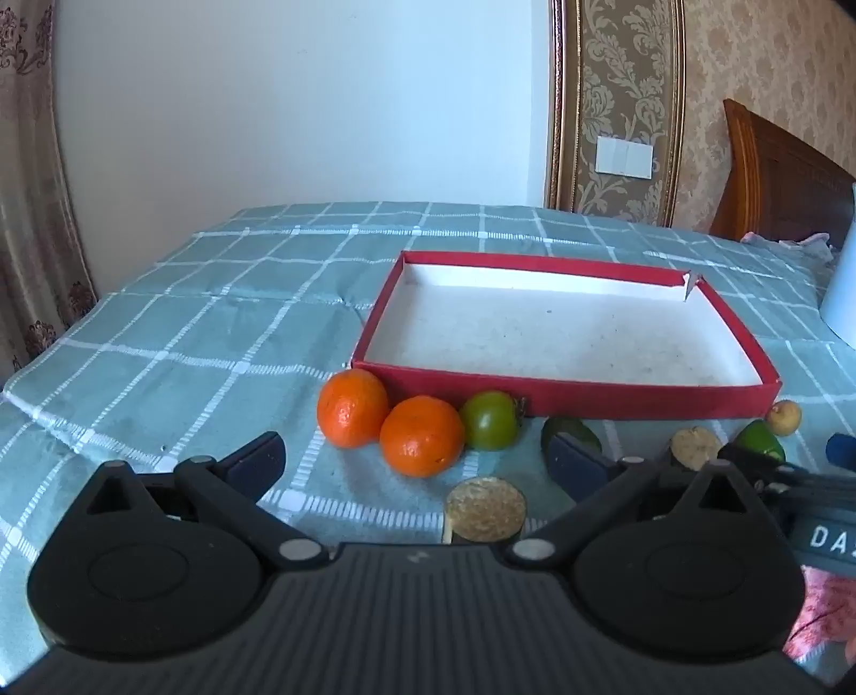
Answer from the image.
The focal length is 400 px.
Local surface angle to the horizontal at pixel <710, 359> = 1 deg
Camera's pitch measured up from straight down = 55 deg
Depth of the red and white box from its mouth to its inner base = 3.1 centimeters
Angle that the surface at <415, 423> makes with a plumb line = 72 deg
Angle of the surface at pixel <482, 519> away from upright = 86 deg
